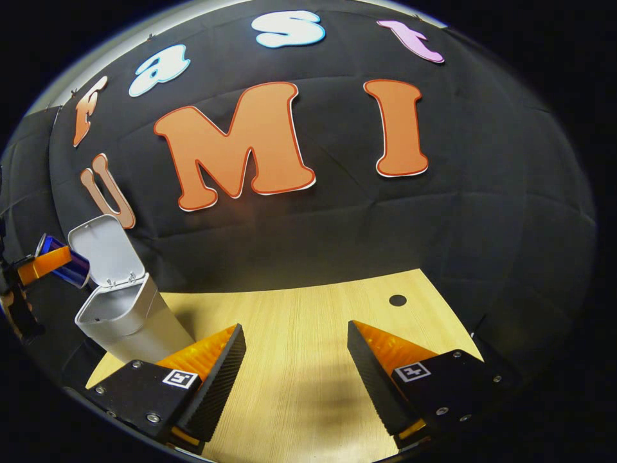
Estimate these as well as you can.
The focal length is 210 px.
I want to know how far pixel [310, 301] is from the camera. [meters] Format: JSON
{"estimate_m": 0.754}

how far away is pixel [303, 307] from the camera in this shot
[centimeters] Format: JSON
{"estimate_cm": 72.8}

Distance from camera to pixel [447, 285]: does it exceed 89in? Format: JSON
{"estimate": false}

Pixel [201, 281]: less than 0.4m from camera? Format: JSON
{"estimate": false}

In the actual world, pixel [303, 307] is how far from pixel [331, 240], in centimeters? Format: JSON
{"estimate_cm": 29.9}

